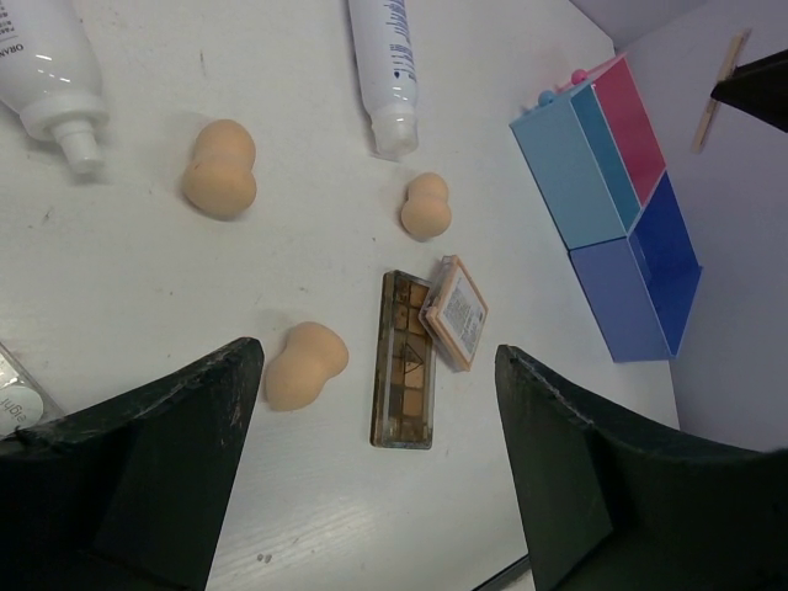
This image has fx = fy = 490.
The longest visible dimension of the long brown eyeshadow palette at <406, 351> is 0.13 m.
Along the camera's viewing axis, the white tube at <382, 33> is 0.36 m out.
